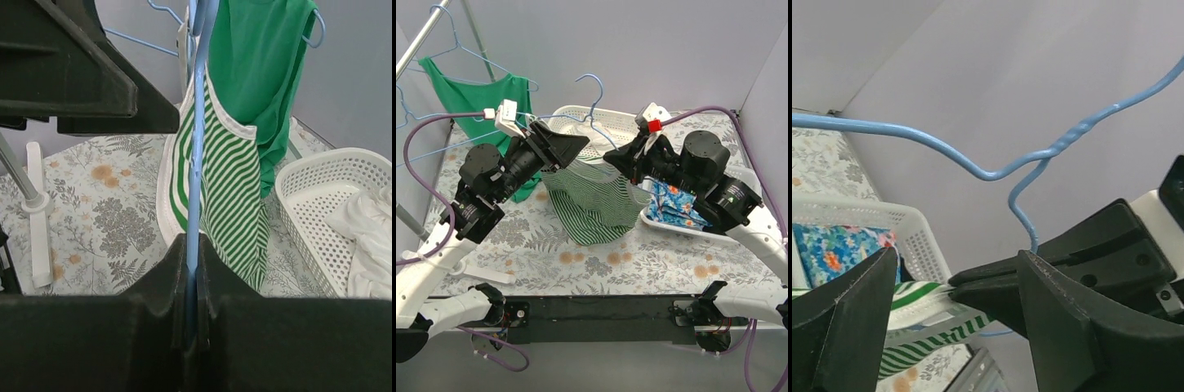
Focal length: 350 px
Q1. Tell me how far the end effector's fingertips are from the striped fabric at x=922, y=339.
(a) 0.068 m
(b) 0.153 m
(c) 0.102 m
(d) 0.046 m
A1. c

